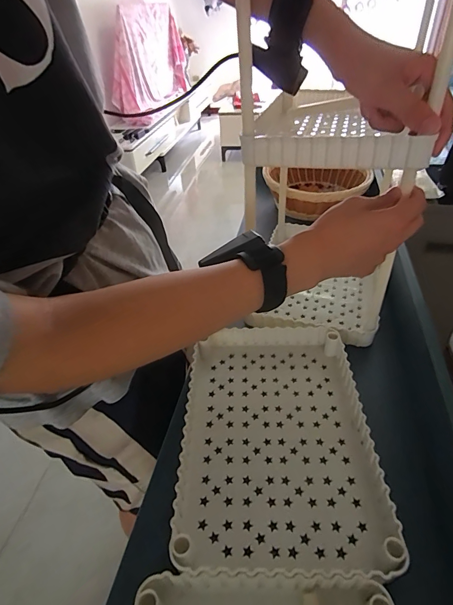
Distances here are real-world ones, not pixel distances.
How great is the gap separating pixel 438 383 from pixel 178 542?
0.290 metres

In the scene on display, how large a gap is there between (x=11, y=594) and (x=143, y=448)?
102.4cm

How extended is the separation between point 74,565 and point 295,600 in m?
1.013

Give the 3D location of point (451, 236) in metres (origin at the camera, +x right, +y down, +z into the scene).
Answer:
(0.686, -0.201, 1.094)

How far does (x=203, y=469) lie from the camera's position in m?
0.386

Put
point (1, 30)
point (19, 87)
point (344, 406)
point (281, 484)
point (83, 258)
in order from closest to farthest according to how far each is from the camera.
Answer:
point (1, 30) < point (19, 87) < point (83, 258) < point (281, 484) < point (344, 406)

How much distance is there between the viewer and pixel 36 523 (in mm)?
1152

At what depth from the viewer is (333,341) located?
487 millimetres

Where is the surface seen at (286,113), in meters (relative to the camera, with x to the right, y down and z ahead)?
(0.097, -0.303, 0.577)

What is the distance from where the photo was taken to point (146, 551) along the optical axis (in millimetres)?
330

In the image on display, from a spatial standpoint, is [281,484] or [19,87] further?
[281,484]

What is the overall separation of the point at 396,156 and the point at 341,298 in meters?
0.296

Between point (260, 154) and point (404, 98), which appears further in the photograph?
point (260, 154)

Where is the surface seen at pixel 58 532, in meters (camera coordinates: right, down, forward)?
(-0.532, 0.728, 1.136)

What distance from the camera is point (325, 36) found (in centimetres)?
35.4

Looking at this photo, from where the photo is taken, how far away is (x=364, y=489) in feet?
1.187

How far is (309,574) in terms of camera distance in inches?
11.19

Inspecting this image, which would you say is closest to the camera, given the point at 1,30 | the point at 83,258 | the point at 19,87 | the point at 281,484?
the point at 1,30

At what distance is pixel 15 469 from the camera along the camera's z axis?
49.19 inches

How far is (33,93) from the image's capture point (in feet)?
0.764

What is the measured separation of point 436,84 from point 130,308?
1.087 feet

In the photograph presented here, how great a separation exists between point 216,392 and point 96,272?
0.739 feet

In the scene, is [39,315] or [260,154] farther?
[260,154]
